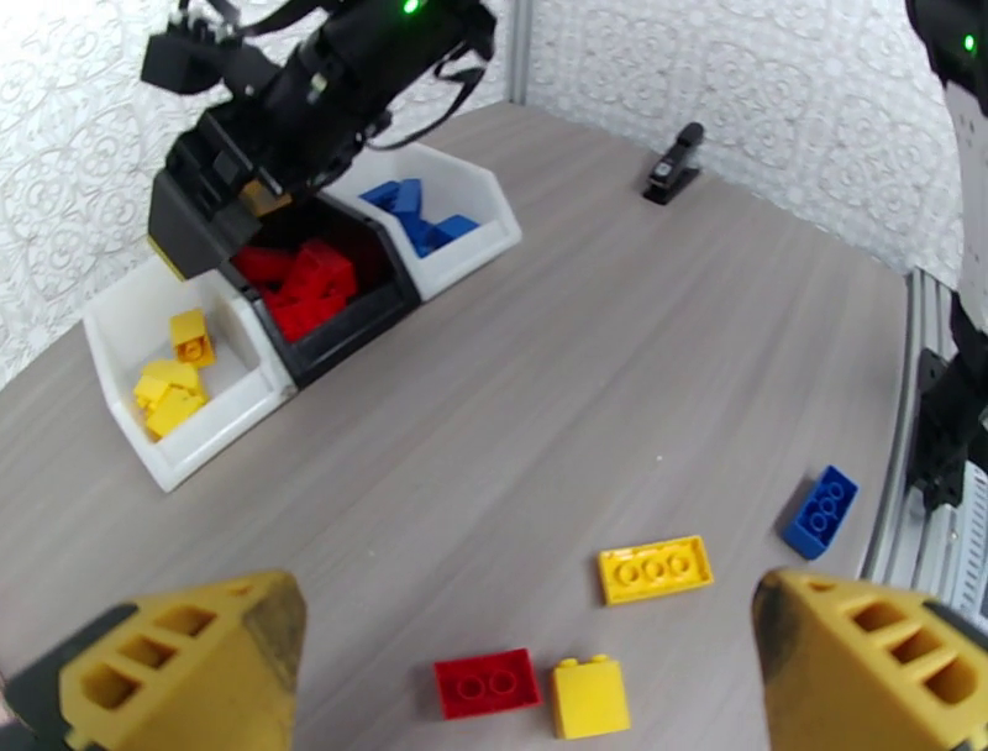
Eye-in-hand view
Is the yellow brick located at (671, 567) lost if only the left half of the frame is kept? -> yes
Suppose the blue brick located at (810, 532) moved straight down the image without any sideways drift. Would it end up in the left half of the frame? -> no
